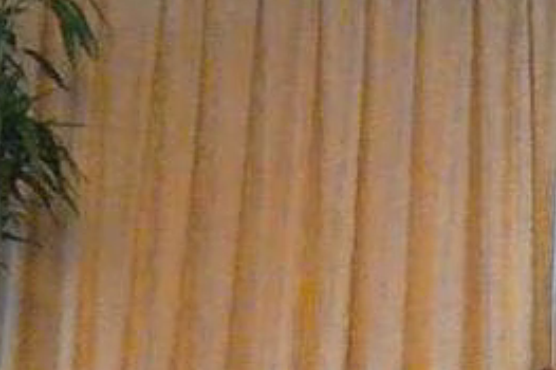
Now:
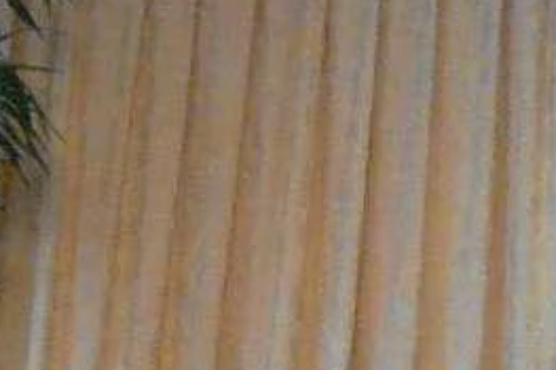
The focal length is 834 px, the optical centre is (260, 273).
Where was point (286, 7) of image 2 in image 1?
[281, 58]
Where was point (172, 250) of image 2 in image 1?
[185, 276]
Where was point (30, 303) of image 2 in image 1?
[59, 326]
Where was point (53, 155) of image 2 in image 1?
[80, 196]
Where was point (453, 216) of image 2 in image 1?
[433, 241]
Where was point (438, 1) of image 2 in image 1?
[416, 50]
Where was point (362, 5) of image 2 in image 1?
[349, 55]
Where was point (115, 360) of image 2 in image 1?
out of view
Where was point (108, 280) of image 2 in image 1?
[128, 304]
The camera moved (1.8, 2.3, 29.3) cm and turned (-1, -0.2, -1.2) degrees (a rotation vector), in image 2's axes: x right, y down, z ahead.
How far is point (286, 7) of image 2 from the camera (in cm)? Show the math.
In image 1: (281, 58)
Lens distortion: small
Without the rotation = (281, 58) rotated by (1, 0.2, 1.2) degrees = (289, 43)
Parallax in y = 43 - 7 = 36 px
Pixels from centre = 43 - 273 = -230 px
Depth = (focal length * move down - pixels from centre * move ahead) / parallax = (834 * 2.3 - (-230) * 29.3) / 36 = (1918.2 - (-6739)) / 36 = 8657.2 / 36 = 240.5 cm
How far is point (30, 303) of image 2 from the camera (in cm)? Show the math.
In image 1: (59, 326)
Lens distortion: small
Without the rotation = (59, 326) rotated by (1, 0.2, 1.2) degrees = (61, 307)
Parallax in x = 61 - 30 = 31 px
Pixels from centre = 61 - 260 = -199 px
Depth = (focal length * move right - pixels from centre * move ahead) / parallax = (834 * 1.8 - (-199) * 29.3) / 31 = (1501.2 - (-5830.7)) / 31 = 7331.9 / 31 = 236.5 cm
